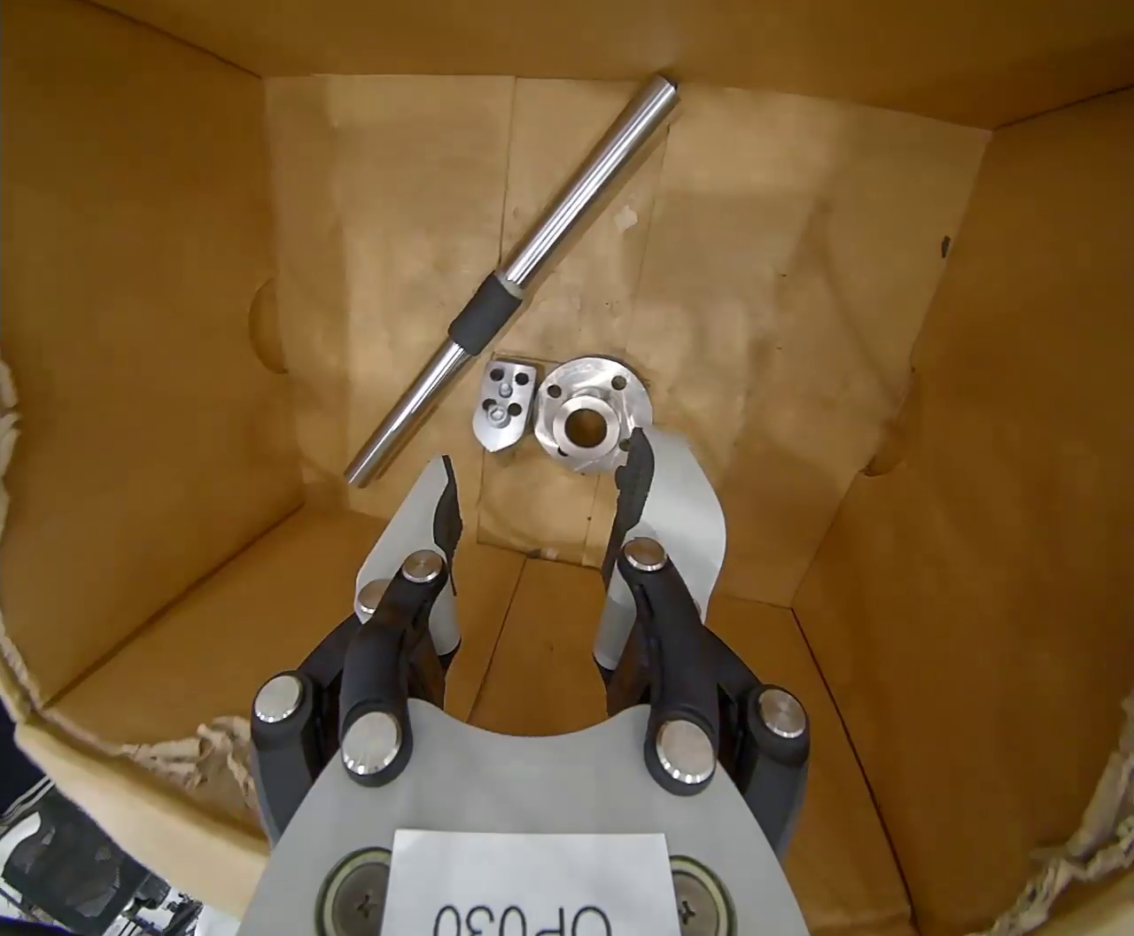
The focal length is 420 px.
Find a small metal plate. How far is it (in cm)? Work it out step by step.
Location: (505, 401)
Endpoints: (492, 453), (514, 361)
Apparent size = √((514 − 492)² + (453 − 361)²) = 95 px
Real size ≈ 4.3 cm
Distance from the camera = focal length × real size / apparent size = 420 × 4.3 / 95 = 19.0 cm
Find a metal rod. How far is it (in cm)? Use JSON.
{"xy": [523, 268], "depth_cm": 17.3}
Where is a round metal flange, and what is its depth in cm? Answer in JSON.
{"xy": [610, 394], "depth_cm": 18.7}
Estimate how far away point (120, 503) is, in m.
0.151
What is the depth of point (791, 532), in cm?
21.1
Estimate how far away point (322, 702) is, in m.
0.075
